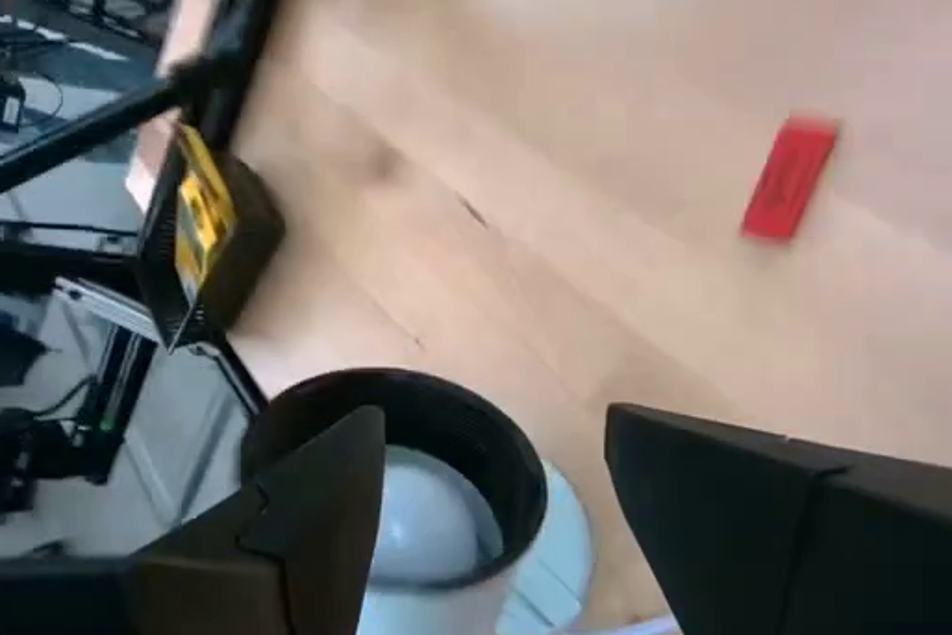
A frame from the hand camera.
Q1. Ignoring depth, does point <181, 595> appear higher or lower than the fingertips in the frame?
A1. lower

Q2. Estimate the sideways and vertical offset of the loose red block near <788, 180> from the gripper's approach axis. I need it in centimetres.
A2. right by 13.2 centimetres and up by 2.7 centimetres

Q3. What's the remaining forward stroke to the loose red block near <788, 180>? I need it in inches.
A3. approximately 6.3 inches

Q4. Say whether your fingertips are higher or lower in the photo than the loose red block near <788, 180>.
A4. lower

